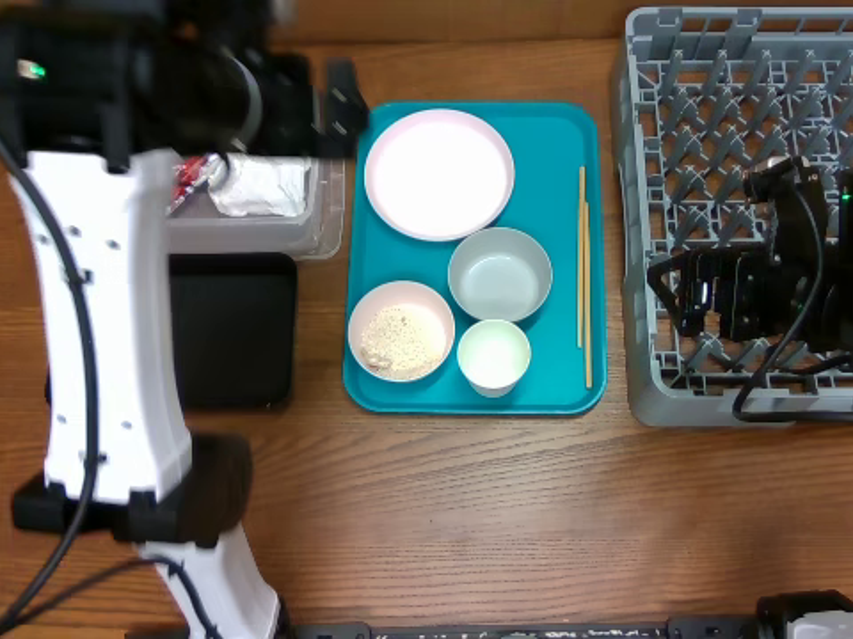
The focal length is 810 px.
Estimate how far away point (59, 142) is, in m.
0.372
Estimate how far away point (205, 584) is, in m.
0.569
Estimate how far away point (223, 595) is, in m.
0.583
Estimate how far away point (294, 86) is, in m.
0.523
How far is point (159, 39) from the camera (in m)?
0.376
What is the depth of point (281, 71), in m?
0.525
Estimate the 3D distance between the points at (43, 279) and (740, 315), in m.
0.452
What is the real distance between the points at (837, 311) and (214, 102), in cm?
41.4
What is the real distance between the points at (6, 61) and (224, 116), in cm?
13.6
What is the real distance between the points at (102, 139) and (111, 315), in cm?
8.5
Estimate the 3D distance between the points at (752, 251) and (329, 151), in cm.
31.4
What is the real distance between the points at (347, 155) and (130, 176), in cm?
18.5
